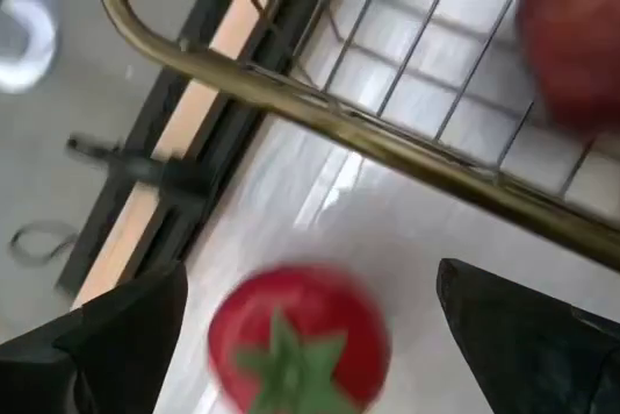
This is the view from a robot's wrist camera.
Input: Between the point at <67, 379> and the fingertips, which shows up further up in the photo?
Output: the fingertips
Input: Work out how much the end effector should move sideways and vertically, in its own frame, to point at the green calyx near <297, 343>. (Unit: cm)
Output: left 0.3 cm / down 3.0 cm
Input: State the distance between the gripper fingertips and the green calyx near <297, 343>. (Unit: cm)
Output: about 3.1 cm
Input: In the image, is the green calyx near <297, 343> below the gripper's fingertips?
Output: yes
